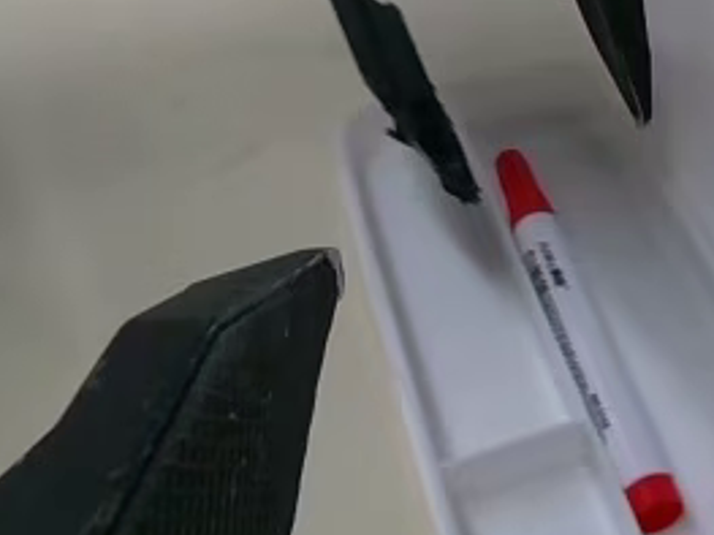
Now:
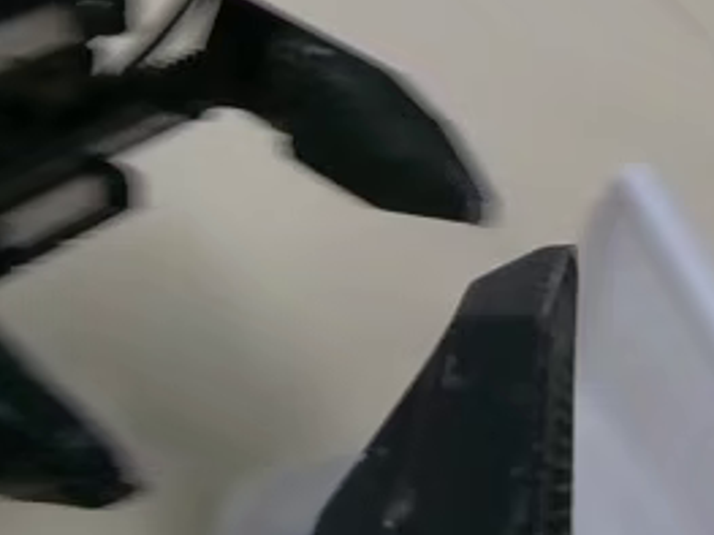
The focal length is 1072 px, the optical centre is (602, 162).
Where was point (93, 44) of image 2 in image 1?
moved
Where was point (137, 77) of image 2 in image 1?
moved
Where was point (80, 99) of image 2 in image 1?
moved
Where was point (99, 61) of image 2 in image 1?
moved
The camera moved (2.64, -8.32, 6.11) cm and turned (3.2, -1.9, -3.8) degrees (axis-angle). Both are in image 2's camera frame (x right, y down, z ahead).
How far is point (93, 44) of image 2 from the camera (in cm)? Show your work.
In image 1: it moved, so can't triangulate
Depth by eye ≈ 21.0 cm
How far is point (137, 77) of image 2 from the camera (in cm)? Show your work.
In image 1: it moved, so can't triangulate
Depth by eye ≈ 22.0 cm
